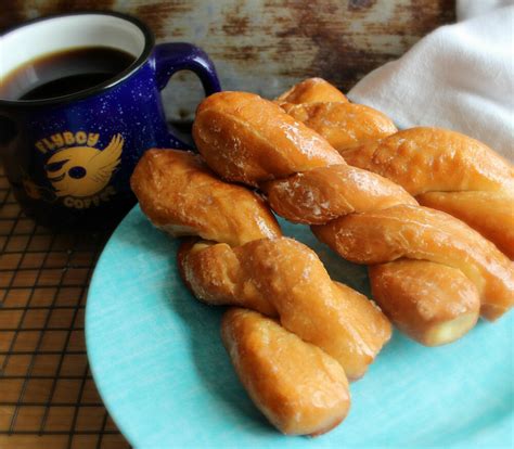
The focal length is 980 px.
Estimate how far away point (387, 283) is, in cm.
43.2
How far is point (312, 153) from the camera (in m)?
0.459
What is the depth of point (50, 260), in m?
0.549
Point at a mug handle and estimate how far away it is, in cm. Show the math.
Position in the image: (184, 62)
Endpoints: (179, 42), (190, 149)
Size in pixels = √((190 − 179)² + (149 − 42)²) = 108 px
True size ≈ 5.8 cm
Depth = focal length × true size ÷ size in pixels = 980 × 5.8 ÷ 108 = 52.6 cm
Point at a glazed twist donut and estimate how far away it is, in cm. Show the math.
Position in the image: (264, 289)
Endpoints: (153, 150), (348, 406)
Size in pixels = √((348 − 153)² + (406 − 150)²) = 322 px
True size ≈ 14.1 cm
Depth = focal length × true size ÷ size in pixels = 980 × 14.1 ÷ 322 = 42.9 cm
